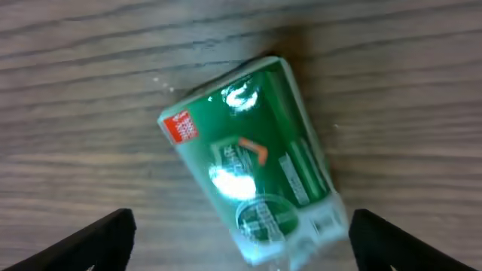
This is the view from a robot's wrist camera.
Measure how far the green packet @ (253, 165) is from the gripper's fingertips. Report lengths in cm. Answer: 2.3
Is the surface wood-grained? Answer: Yes, the surface has a wood-grain look.
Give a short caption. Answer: Shiny green packet between gripper fingers
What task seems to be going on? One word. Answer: Grasping
